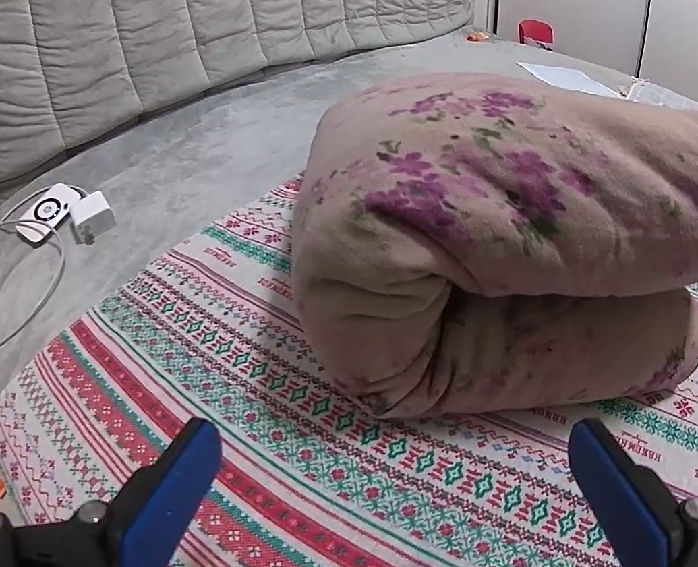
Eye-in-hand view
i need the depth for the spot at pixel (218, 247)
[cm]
Its depth is about 40.2 centimetres.
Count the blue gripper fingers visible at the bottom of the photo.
There are two blue gripper fingers.
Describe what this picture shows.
A rolled or folded floral blanket rests on a patterned cloth over a grey padded surface, with a white charger and cable to the left and two gripper fingers in the foreground.
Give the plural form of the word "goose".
The plural of "goose" is "geese".
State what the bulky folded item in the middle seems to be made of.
Soft, plush fabric
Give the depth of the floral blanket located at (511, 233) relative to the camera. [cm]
About 16.0 centimetres from the camera.
